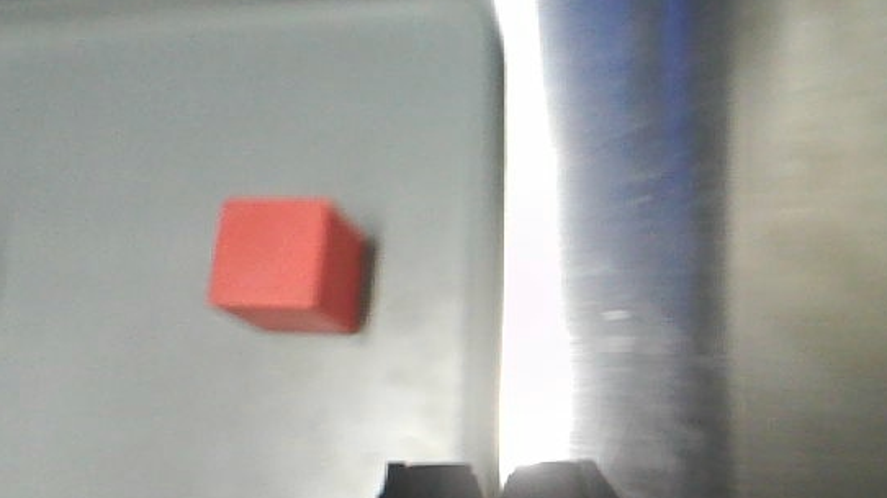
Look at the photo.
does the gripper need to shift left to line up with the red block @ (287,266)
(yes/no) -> yes
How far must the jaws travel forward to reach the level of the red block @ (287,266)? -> 13.8 centimeters
